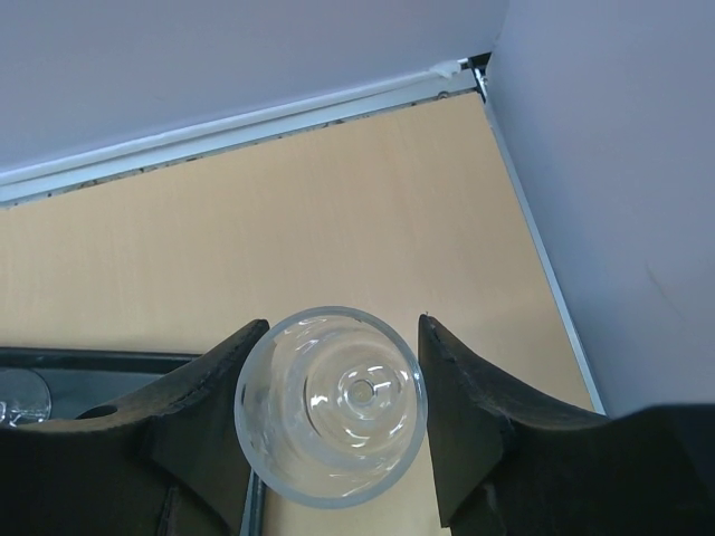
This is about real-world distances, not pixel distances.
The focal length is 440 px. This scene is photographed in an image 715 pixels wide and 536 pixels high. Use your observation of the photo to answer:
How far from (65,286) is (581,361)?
440mm

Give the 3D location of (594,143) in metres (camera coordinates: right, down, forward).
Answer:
(0.163, -0.088, 0.303)

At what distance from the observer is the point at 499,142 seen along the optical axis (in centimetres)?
40.8

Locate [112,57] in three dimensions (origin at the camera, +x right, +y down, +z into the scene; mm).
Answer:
(-191, -165, 336)

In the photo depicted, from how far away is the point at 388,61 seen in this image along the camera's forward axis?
41.0 cm

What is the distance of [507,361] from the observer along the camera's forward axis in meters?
0.350

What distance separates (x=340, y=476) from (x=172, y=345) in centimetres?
28.5

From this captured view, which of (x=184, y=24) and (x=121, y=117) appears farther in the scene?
(x=121, y=117)

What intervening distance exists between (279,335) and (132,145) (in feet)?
1.258

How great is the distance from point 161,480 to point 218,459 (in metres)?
0.027

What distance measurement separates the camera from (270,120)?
42.9cm

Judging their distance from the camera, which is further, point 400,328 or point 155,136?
point 155,136

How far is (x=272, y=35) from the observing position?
0.353 m

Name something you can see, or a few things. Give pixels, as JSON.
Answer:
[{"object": "clear glass", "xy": [331, 404]}]

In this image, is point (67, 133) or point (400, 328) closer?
point (400, 328)

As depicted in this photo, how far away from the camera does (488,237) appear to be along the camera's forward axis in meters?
0.379

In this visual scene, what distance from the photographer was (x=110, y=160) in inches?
16.95

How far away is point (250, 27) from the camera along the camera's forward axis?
1.119 feet
